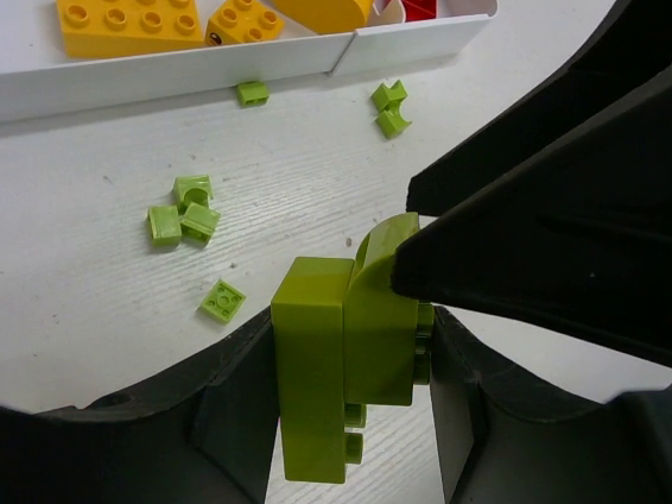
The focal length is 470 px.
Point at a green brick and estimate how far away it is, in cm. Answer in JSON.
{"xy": [222, 302], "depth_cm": 22.7}
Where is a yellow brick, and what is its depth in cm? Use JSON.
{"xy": [112, 19], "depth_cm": 22.3}
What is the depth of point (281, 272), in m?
0.257
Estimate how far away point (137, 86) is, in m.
0.227
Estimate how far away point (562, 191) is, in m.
0.092
